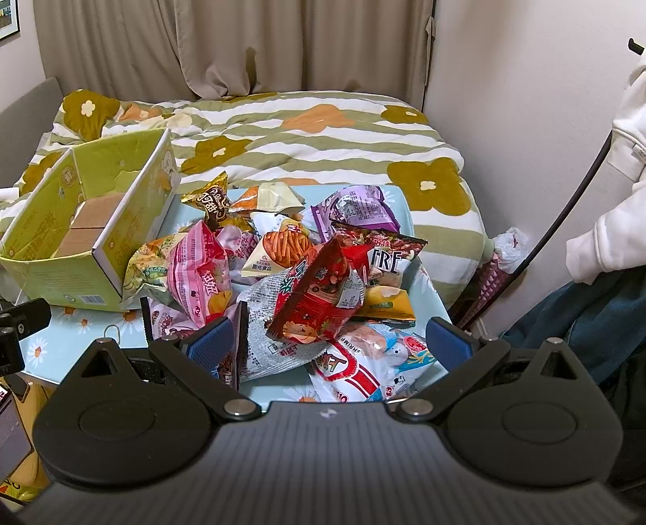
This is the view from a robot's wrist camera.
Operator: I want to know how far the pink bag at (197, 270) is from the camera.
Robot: Approx. 26.9 centimeters
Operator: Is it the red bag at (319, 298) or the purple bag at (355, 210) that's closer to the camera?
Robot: The red bag
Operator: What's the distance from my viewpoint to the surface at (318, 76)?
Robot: Approx. 135.7 centimeters
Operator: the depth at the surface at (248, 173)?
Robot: Approx. 84.0 centimeters
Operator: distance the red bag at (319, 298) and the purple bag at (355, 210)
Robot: Approx. 17.9 centimeters
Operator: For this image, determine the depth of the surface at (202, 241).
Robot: Approx. 26.6 centimeters
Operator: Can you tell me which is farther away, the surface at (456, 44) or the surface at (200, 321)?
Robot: The surface at (456, 44)
